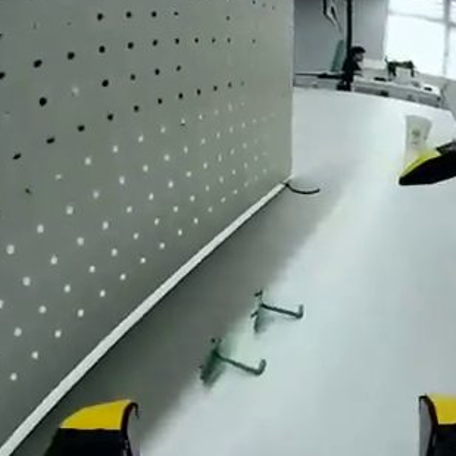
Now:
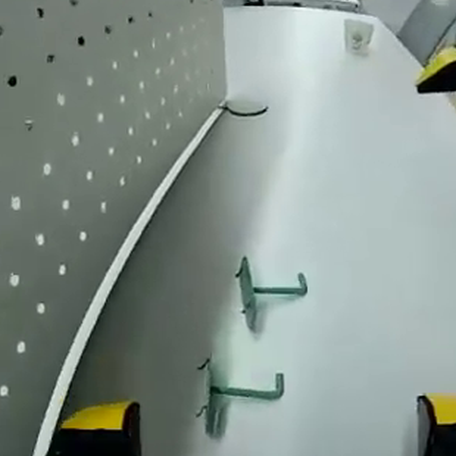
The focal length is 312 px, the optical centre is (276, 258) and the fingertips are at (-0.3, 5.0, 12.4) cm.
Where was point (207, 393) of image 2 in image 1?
[210, 356]
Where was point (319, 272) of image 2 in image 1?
[317, 306]
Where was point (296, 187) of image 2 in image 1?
[321, 250]
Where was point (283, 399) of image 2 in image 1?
[263, 375]
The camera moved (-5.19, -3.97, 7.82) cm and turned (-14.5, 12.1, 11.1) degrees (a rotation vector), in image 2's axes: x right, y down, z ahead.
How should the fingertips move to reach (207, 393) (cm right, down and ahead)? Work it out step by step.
Match in image 1: (210, 356)
Lens distortion: noticeable, but triangulation still works here
Corrected for the turn = (210, 356) rotated by (14.5, -12.1, -11.1) degrees = (156, 295)
Parallax in y = 295 − 393 = -98 px
Pixels from centre = 295 − 258 = 37 px
Depth = (focal length × move down − pixels from centre × move ahead) ÷ parallax = (312 × (-3.97) − 37 × 7.82) ÷ (-98) = (-1238.64 − 289.34) ÷ (-98) = -1527.98 ÷ (-98) = 15.6 cm
Right of the camera ≈ -3.8 cm
Down from the camera ≈ 7.4 cm
From the fingertips = (right, down, depth) − fingertips = (-3.8, 7.4, 15.6) − (-0.3, 5.0, 12.4) = (-3.5, 2.4, 3.2) cm
Between the fingers? no
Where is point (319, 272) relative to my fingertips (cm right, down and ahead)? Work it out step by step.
Match in image 1: (317, 306)
Lens distortion: small
Corrected for the turn = (317, 306) rotated by (14.5, -12.1, -11.1) degrees = (252, 224)
Parallax in x = 252 − 319 = -67 px
Pixels from centre = 252 − 276 = -24 px
Depth = (focal length × move right − pixels from centre × move ahead) ÷ parallax = (312 × (-5.19) − (-24) × 7.82) ÷ (-67) = (-1619.28 − (-187.68)) ÷ (-67) = -1431.6 ÷ (-67) = 21.4 cm
Right of the camera = (x − centre x) × depth ÷ focal length = (319 − 276) × 21.4 ÷ 312 = 2.9 cm
Down from the camera = (y − centre y) × depth ÷ focal length = (272 − 258) × 21.4 ÷ 312 = 1.0 cm
From the fingertips = (right, down, depth) − fingertips = (2.9, 1.0, 21.4) − (-0.3, 5.0, 12.4) = (3.2, -4.0, 9.0) cm
Between the fingers? no
